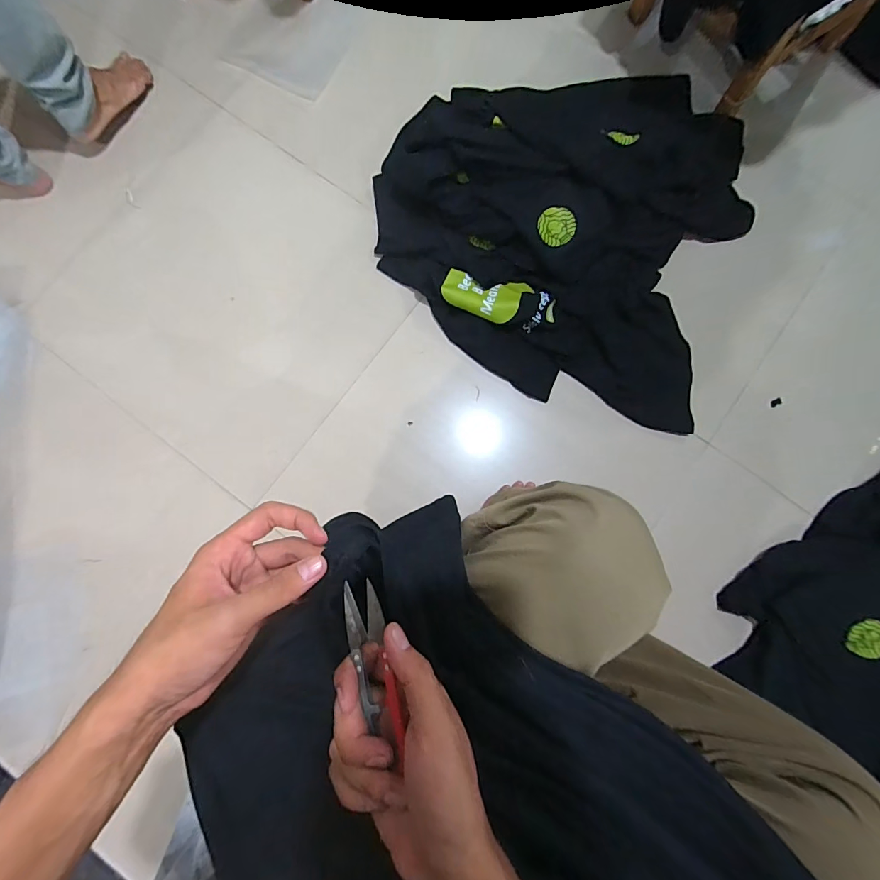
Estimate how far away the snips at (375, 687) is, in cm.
26.1
